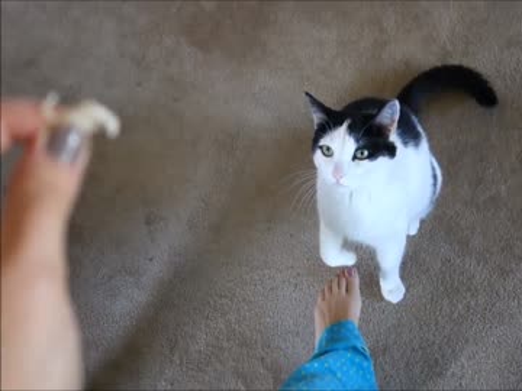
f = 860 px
- what depth is the spot at pixel x=466, y=122 at
A) 3.10 m B) 13.14 m C) 1.51 m D) 6.39 m
- C
- For the spot at pixel x=150, y=158 and the black and white cat, which is farther from the camera?
A) the spot at pixel x=150, y=158 B) the black and white cat
- A
- depth from camera for the spot at pixel x=474, y=317
A) 1.39 m B) 0.80 m
- A
- What depth would a depth sensor at the camera report for the spot at pixel x=495, y=44?
A) 0.83 m B) 1.56 m
- B
- distance from the spot at pixel x=466, y=122 to the black and white cat @ x=382, y=170?
A) 0.16 m B) 0.38 m C) 0.25 m D) 0.11 m
- B
- How far do you reckon the spot at pixel x=150, y=158 is from the spot at pixel x=495, y=44?
A) 0.35 m B) 0.66 m
- B
